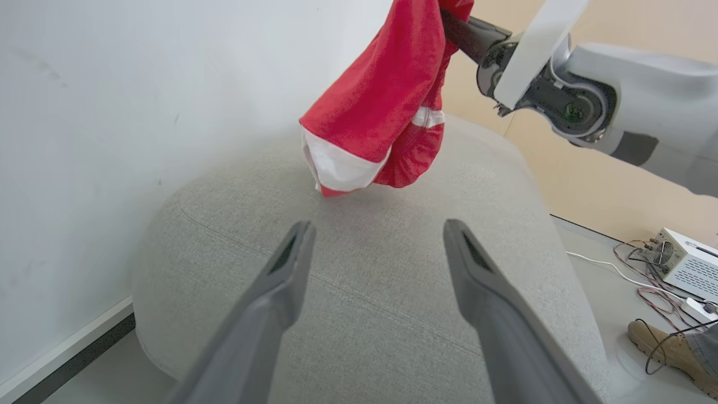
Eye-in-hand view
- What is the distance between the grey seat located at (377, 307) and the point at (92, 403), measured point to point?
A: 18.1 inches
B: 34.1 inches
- A: 18.1 inches
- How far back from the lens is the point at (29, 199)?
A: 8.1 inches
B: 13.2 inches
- B: 13.2 inches
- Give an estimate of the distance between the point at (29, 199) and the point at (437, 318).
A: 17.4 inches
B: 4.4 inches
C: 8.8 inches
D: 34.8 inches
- A: 17.4 inches
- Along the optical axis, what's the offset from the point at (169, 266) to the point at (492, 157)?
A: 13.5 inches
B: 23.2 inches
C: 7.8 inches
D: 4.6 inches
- A: 13.5 inches
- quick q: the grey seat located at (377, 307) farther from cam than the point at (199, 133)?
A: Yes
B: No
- B: No
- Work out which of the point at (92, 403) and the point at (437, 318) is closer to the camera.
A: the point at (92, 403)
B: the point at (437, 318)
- B: the point at (437, 318)
